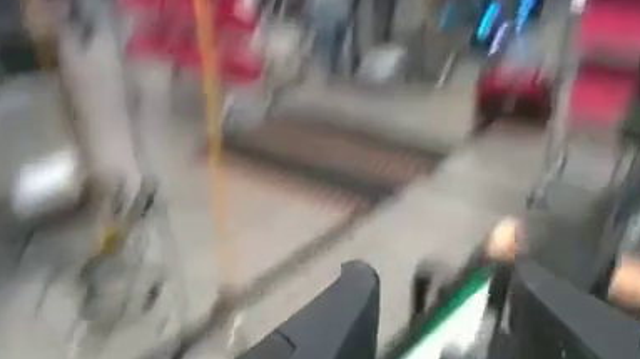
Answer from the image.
Comparing how far the point at (66, 101) and the point at (548, 244) are from the camera, the nearer is the point at (548, 244).
The estimated depth of the point at (306, 237) from the camera is 2.71 meters.
Going straight from the point at (548, 244) to the point at (390, 57) covers 4.88 meters.
Checking the point at (390, 57) against the point at (164, 187), the farther from the camera turns out to be the point at (390, 57).
The straight-line distance between the point at (164, 187) and the point at (513, 30) is 3.11 meters.
